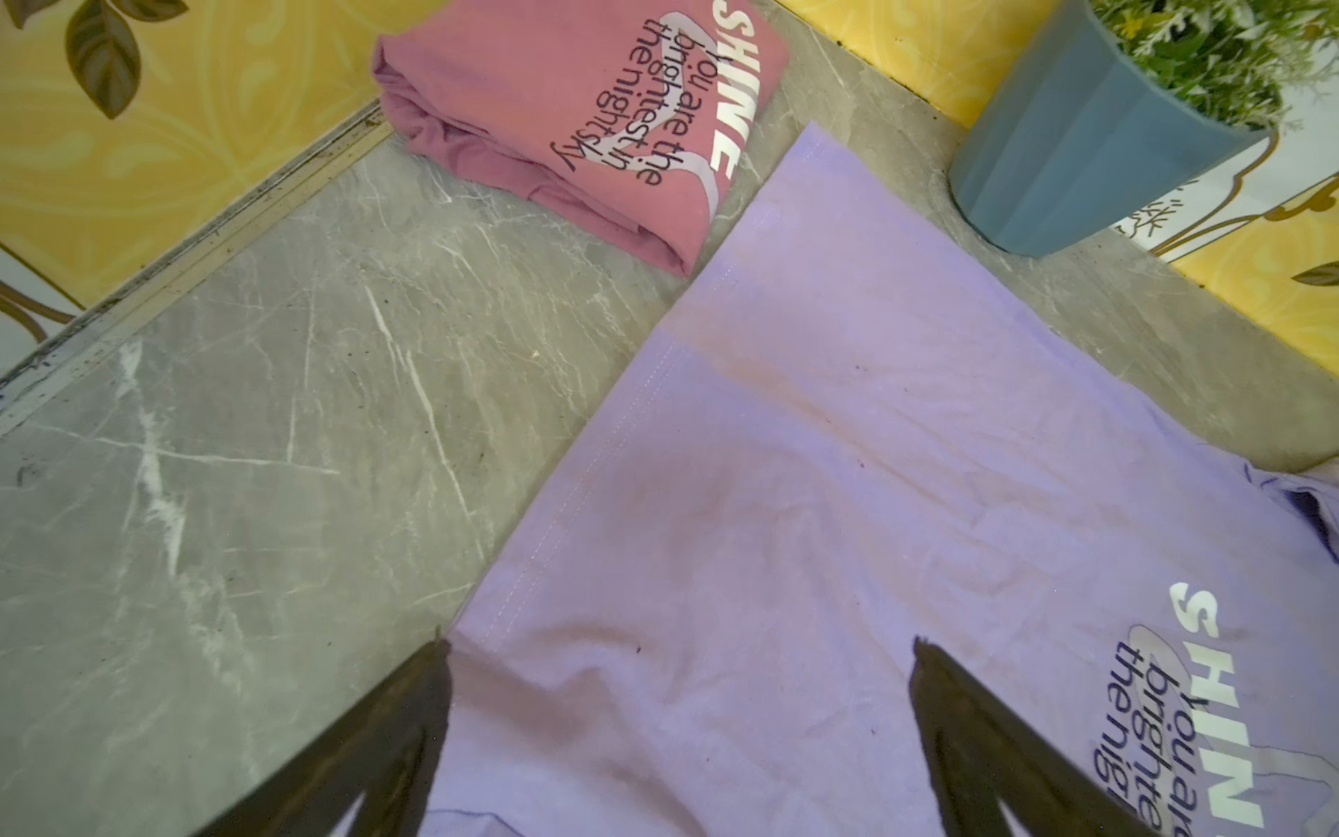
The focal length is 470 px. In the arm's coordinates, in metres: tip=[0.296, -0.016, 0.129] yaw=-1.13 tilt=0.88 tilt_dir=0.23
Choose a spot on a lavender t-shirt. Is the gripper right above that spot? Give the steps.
Lavender t-shirt: pixel (858, 469)
Going straight down, the gripper lands at: (605, 637)
Error right in the picture ~ 0.138 m
Error up in the picture ~ 0.080 m
Picture right, in the arm's axes = (cos(yaw), sin(yaw)) = (cos(-1.13), sin(-1.13)) = (0.427, -0.904)
Picture up, in the arm's axes = (-sin(yaw), cos(yaw)) = (0.904, 0.427)
Move = error right * picture right + error up * picture up = 0.138 * (0.427, -0.904) + 0.080 * (0.904, 0.427) = (0.131, -0.091) m
Goal = tip + move = (0.296, -0.016) + (0.131, -0.091) = (0.427, -0.107) m
Distance to move = sqrt(0.131**2 + (-0.091)**2) = 0.160 m
Lined up (within 0.02 m)? 0.160 >= 0.02, so no
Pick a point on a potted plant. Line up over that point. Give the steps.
Potted plant: pixel (1141, 88)
Going straight down, the gripper lands at: (605, 637)
Error right in the picture ~ 0.252 m
Error up in the picture ~ 0.247 m
Picture right, in the arm's axes = (cos(yaw), sin(yaw)) = (cos(-1.13), sin(-1.13)) = (0.427, -0.904)
Picture up, in the arm's axes = (-sin(yaw), cos(yaw)) = (0.904, 0.427)
Move = error right * picture right + error up * picture up = 0.252 * (0.427, -0.904) + 0.247 * (0.904, 0.427) = (0.331, -0.122) m
Goal = tip + move = (0.296, -0.016) + (0.331, -0.122) = (0.627, -0.138) m
Distance to move = sqrt(0.331**2 + (-0.122)**2) = 0.353 m
Already lined up (within 0.02 m)? 0.353 >= 0.02, so no
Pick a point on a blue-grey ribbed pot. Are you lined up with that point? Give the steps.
Blue-grey ribbed pot: pixel (1081, 144)
Going straight down, the gripper lands at: (605, 637)
Error right in the picture ~ 0.256 m
Error up in the picture ~ 0.249 m
Picture right, in the arm's axes = (cos(yaw), sin(yaw)) = (cos(-1.13), sin(-1.13)) = (0.427, -0.904)
Picture up, in the arm's axes = (-sin(yaw), cos(yaw)) = (0.904, 0.427)
Move = error right * picture right + error up * picture up = 0.256 * (0.427, -0.904) + 0.249 * (0.904, 0.427) = (0.334, -0.125) m
Goal = tip + move = (0.296, -0.016) + (0.334, -0.125) = (0.630, -0.141) m
Distance to move = sqrt(0.334**2 + (-0.125)**2) = 0.357 m
Lined up (within 0.02 m)? 0.357 >= 0.02, so no
